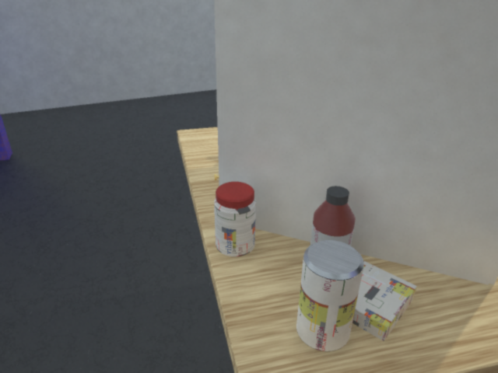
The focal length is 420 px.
What is the length of the jar at its widest or tallest, whichever is longer? Tell me briefly. 11.4 cm end to end.
Estimate the jar's real width, not how big it looks in the image. Tell me briefly. Probably around 5.9 cm.
What gripper opening do I need for the can at (x=328, y=294)? Tell me briefly. It's about 6.4 cm across.
Sanity check: how long is the can at (x=328, y=294) really? Tell me briefly. Around 13.2 cm long.
